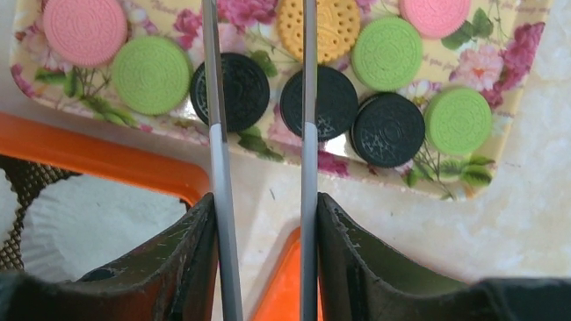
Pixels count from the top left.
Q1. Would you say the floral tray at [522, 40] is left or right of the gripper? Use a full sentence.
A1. The side of the gripper that the floral tray at [522, 40] is on is the right.

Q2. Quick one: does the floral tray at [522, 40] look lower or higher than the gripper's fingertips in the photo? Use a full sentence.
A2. The floral tray at [522, 40] is higher in the photo.

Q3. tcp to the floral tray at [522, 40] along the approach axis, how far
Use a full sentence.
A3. The fingertips would draw level with the floral tray at [522, 40] after a forward move of 127 mm.

